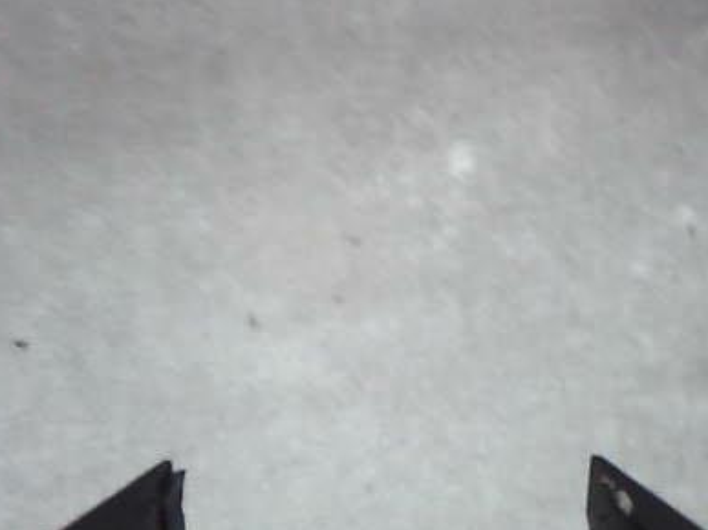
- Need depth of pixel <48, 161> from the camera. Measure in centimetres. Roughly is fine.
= 27
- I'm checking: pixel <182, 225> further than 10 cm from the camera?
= yes
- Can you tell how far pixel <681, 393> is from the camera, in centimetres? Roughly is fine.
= 28
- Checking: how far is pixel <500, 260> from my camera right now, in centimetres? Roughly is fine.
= 27
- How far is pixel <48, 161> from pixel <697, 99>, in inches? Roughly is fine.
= 8
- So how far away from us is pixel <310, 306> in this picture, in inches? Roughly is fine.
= 11
